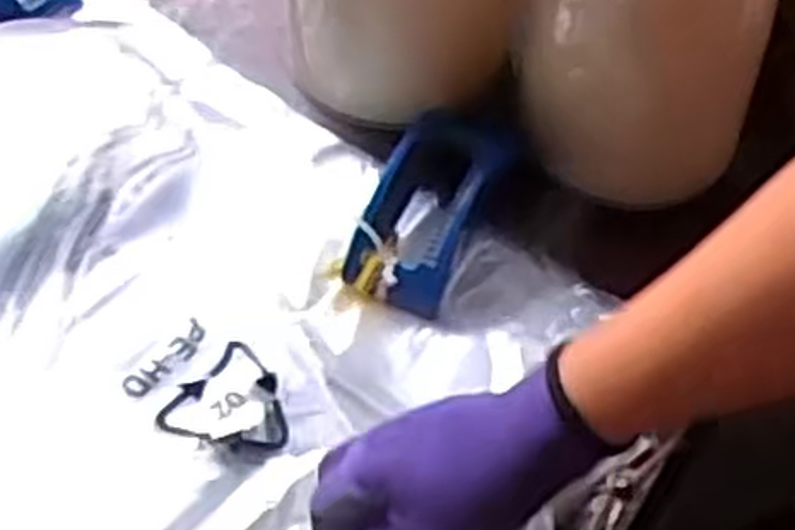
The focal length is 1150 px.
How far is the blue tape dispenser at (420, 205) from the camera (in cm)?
65.8
